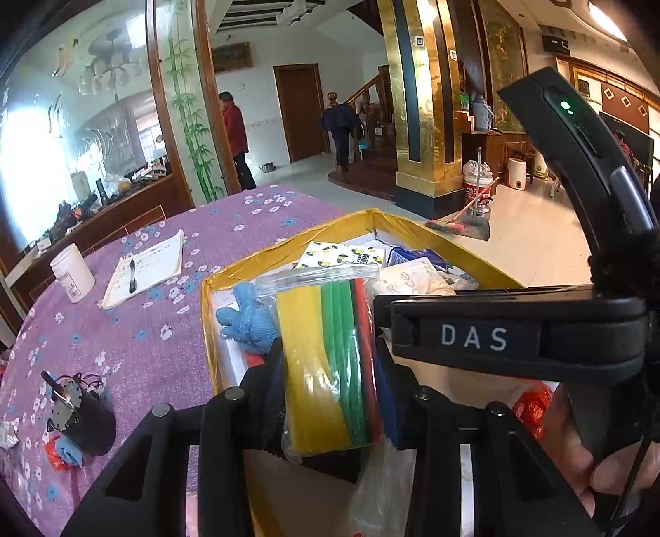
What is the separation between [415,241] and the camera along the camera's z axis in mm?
270

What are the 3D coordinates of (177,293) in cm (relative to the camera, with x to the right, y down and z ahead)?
(-21.5, 2.2, 31.2)

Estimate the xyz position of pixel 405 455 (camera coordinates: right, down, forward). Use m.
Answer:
(0.037, 0.087, 0.098)

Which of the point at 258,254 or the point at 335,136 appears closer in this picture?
the point at 258,254

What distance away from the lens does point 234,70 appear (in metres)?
3.044

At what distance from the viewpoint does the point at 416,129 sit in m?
1.670

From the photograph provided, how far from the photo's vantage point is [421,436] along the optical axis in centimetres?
6.3

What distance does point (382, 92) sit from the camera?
2.756 m

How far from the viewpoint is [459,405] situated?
0.072m

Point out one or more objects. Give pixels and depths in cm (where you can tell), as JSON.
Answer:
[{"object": "purple flowered tablecloth", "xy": [144, 331], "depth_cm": 25.5}, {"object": "pen", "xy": [133, 276], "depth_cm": 36.3}, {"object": "white jar", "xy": [72, 273]}, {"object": "blue knitted cloth", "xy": [248, 318], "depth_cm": 15.9}]

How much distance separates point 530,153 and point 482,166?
2.166 m

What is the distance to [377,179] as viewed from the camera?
2584 mm

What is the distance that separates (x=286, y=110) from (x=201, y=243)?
475.0cm

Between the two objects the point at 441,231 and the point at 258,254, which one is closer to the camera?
the point at 258,254

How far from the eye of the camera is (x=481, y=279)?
0.200 meters

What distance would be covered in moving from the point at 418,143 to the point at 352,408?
2.099 m

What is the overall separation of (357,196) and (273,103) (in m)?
2.960

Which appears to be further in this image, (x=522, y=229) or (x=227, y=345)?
(x=522, y=229)
